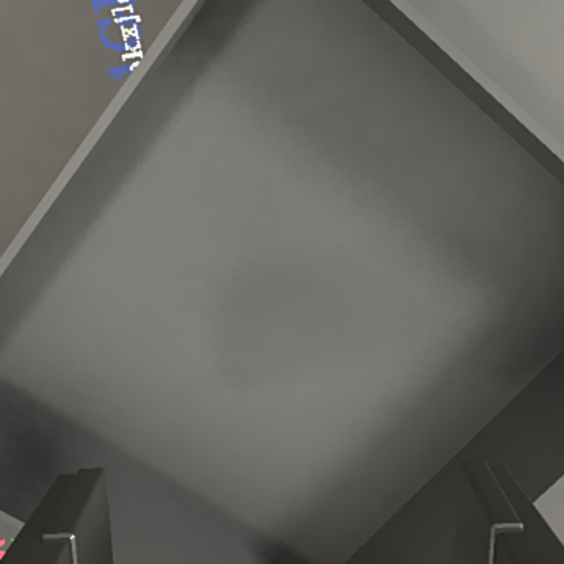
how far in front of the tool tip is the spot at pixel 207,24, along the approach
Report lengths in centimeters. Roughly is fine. 7
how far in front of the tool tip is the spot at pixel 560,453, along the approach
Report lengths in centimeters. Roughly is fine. 5
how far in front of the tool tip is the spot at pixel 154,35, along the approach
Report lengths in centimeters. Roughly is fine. 7
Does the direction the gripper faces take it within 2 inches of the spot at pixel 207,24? No
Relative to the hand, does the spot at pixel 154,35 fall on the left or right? left
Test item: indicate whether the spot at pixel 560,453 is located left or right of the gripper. right
